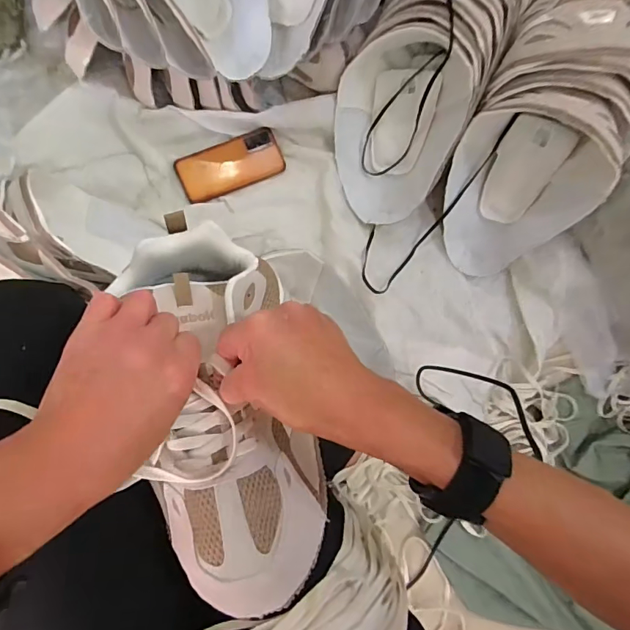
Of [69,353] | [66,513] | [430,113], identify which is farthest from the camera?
[430,113]

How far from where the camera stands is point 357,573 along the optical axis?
310 mm

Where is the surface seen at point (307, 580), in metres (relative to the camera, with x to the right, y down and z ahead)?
(-0.006, 0.179, 0.291)

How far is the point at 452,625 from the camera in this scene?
2.164ft

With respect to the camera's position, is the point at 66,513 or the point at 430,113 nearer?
the point at 66,513

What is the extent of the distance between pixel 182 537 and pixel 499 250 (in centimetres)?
62.6

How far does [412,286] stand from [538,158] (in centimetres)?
24.8

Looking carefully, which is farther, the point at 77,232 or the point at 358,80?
the point at 358,80

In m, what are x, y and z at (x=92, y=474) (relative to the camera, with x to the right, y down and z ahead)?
(-0.104, 0.075, 0.193)

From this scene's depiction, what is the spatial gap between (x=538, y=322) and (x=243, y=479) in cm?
64.1

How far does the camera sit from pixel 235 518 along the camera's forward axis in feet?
0.892

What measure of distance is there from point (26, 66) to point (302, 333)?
28.23 inches

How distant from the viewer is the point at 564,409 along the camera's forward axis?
76.0cm

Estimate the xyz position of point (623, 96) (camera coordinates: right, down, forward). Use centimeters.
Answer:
(38.9, -27.7, 64.4)

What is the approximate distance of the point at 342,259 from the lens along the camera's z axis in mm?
708

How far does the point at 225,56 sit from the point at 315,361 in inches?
21.99

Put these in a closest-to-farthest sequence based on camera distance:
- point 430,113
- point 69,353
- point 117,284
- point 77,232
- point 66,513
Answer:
point 66,513 < point 69,353 < point 117,284 < point 77,232 < point 430,113

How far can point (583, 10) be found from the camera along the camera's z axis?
2.087 ft

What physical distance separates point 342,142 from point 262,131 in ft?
0.419

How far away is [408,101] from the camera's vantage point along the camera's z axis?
70.3cm

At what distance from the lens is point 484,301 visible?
2.495 feet

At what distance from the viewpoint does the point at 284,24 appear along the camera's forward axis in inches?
25.00
